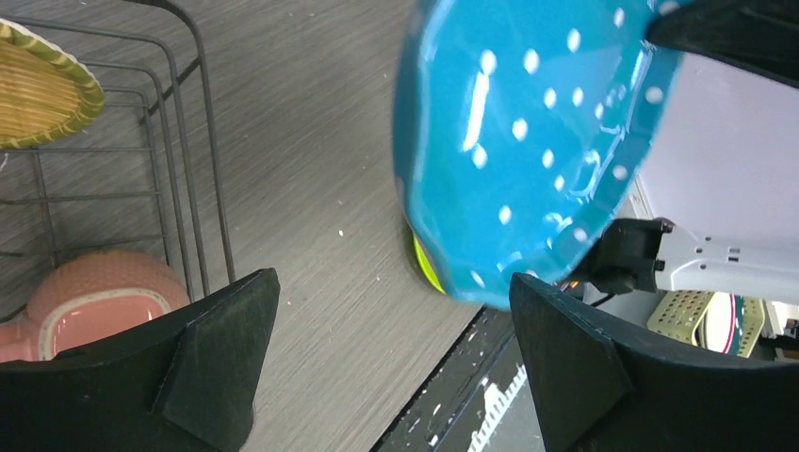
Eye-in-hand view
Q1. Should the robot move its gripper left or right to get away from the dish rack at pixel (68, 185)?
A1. right

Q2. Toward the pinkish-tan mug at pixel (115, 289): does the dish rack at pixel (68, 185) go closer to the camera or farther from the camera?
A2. closer

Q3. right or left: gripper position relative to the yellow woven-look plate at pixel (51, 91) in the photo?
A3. right

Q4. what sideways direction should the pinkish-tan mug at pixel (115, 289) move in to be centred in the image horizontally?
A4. right

